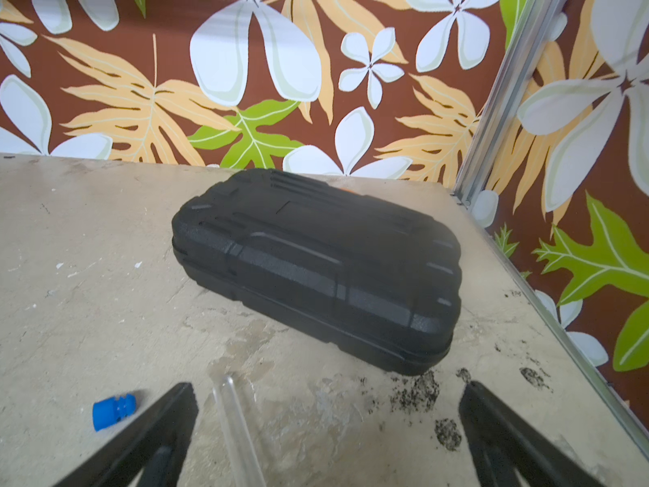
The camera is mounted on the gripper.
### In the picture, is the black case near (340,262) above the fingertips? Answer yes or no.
Yes

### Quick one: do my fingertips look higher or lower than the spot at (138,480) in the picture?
Higher

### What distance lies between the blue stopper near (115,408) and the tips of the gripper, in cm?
About 16.0 cm

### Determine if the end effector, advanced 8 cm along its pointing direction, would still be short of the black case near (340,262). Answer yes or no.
Yes

